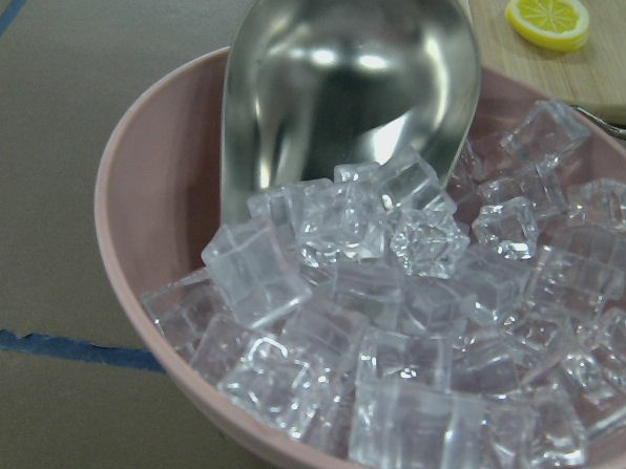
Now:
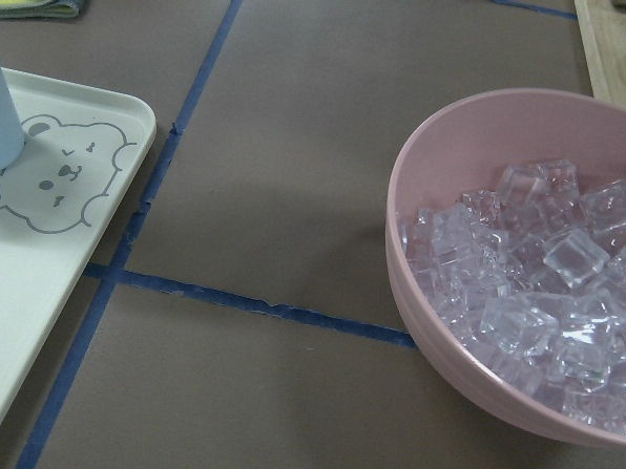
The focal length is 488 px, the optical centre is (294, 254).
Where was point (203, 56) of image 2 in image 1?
out of view
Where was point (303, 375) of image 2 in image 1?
[47, 431]
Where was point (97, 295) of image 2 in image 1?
out of view
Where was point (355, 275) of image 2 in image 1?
hidden
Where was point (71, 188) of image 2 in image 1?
out of view
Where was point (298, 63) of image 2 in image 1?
[111, 30]
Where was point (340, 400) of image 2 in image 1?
[96, 463]
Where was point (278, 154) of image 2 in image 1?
[65, 139]
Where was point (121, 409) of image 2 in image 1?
out of view
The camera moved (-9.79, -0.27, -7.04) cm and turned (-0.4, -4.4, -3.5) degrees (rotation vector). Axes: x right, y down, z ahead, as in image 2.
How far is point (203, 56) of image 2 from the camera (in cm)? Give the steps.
In image 1: out of view, so can't triangulate
Depth by eye: about 42.6 cm
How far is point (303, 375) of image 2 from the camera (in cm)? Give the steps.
In image 1: (47, 431)
Lens distortion: small
With the camera's turn undone = (47, 431) rotated by (0.4, 4.4, 3.5) degrees = (83, 407)
Disparity in x = 83 - 303 = -220 px
Pixels from centre = 83 - 294 = -211 px
Depth = (focal length * move right - pixels from centre * move ahead) / disparity = (488 * (-9.79) - (-211) * (-7.04)) / (-220) = (-4777.52 - 1485.44) / (-220) = -6262.96 / (-220) = 28.5 cm
